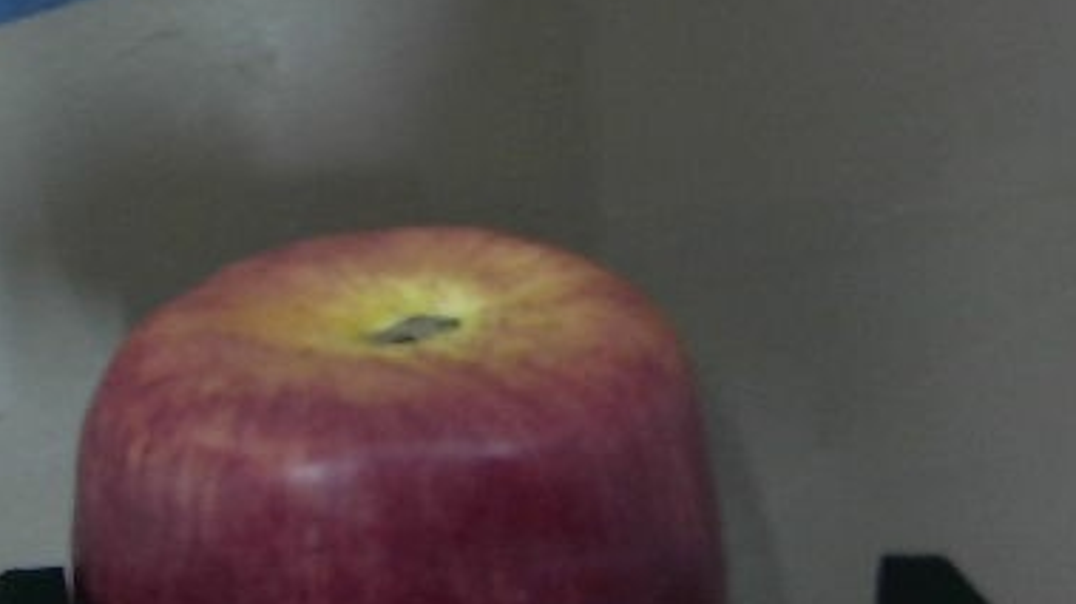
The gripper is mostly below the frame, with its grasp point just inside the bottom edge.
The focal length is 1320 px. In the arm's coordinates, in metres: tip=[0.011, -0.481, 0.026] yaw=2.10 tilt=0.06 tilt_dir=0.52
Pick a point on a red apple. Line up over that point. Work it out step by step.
Red apple: pixel (398, 511)
Going straight down, the gripper lands at: (467, 590)
Error right in the image ~ -0.008 m
Error up in the image ~ 0.026 m
Image right, in the arm's axes = (cos(yaw), sin(yaw)) = (cos(2.10), sin(2.10)) = (-0.505, 0.863)
Image up, in the arm's axes = (-sin(yaw), cos(yaw)) = (-0.863, -0.505)
Move = error right * image right + error up * image up = -0.008 * (-0.505, 0.863) + 0.026 * (-0.863, -0.505) = (-0.018, -0.020) m
Goal = tip + move = (0.011, -0.481) + (-0.018, -0.020) = (-0.007, -0.501) m
Distance to move = sqrt((-0.018)**2 + (-0.020)**2) = 0.027 m
Lined up before moving (within 0.02 m)? 0.027 >= 0.02, so no
